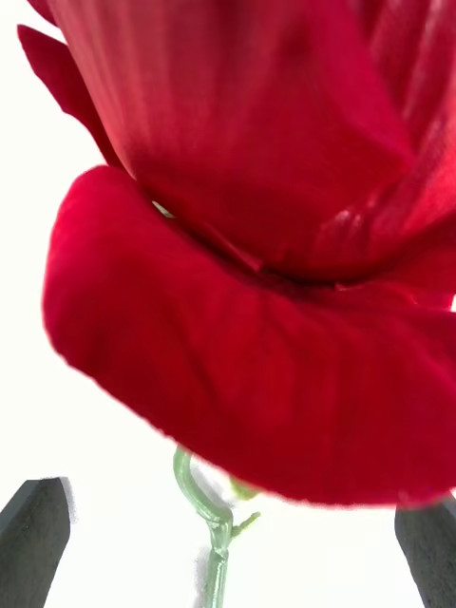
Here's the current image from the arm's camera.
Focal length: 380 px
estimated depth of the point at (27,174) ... 8 cm.
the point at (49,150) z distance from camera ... 8 cm.
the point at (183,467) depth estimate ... 10 cm.
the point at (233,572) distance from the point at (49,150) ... 12 cm.
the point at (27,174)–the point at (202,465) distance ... 8 cm.
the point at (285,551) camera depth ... 11 cm.
